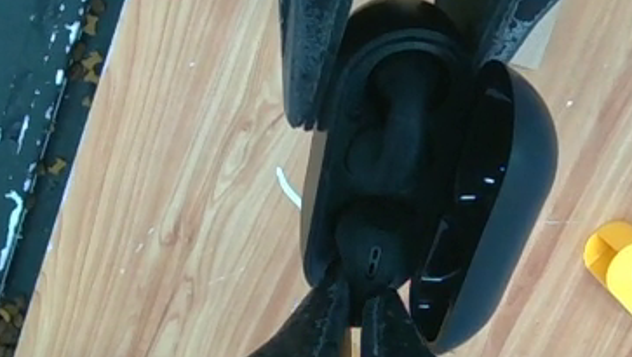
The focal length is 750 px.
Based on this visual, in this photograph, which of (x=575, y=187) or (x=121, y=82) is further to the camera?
(x=575, y=187)

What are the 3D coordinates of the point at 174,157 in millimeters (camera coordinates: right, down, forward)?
(-71, -10, 393)

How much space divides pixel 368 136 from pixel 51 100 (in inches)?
11.15

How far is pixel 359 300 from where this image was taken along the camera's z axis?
140 millimetres

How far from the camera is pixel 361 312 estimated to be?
14.1 cm

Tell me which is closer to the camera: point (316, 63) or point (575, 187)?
point (316, 63)

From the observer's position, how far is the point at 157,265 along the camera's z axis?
1.353ft

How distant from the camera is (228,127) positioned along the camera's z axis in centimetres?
39.1

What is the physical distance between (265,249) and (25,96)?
14.3 centimetres

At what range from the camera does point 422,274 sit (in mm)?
140

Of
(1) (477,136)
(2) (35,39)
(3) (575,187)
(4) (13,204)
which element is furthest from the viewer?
(3) (575,187)

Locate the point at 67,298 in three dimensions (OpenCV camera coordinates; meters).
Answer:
(-0.132, 0.065, 0.413)

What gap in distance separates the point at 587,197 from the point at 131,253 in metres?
0.262

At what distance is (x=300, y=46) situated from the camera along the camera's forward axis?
12.7cm

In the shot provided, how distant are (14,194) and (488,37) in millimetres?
324

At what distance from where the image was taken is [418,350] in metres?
0.103

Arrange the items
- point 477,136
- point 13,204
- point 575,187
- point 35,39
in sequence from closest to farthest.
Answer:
point 477,136, point 35,39, point 13,204, point 575,187

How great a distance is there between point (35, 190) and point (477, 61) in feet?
1.034

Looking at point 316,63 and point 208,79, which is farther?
point 208,79

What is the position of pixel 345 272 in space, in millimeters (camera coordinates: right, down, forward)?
(6, 18, 140)

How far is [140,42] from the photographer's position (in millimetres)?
371

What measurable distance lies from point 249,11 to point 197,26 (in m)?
0.026

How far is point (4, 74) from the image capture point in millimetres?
369
